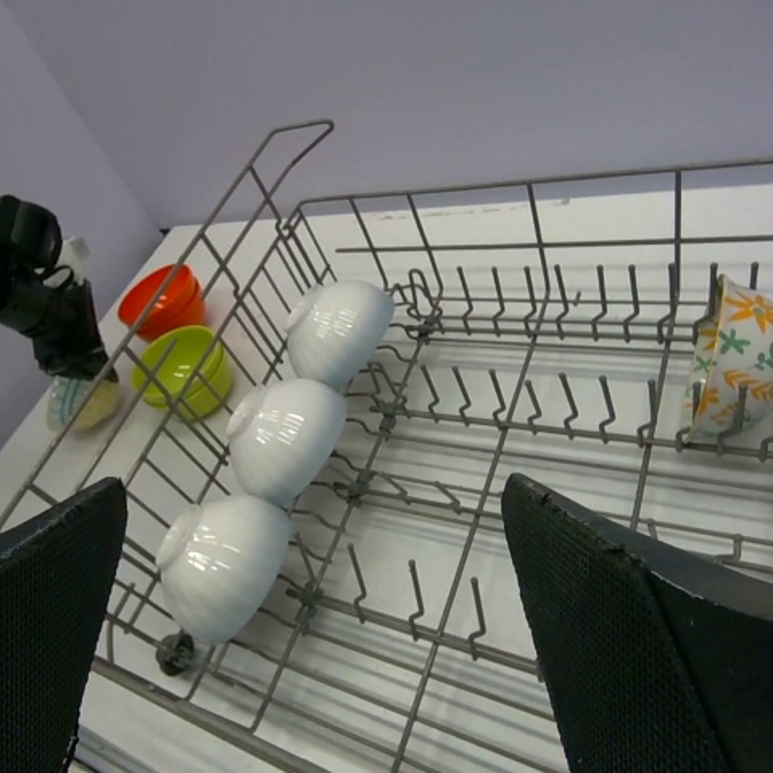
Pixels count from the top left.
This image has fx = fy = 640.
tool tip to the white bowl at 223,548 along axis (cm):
13
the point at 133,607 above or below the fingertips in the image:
below
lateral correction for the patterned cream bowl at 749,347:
right
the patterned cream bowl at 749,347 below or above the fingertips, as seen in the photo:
above
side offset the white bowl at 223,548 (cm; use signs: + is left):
7
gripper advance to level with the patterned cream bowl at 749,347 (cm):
20
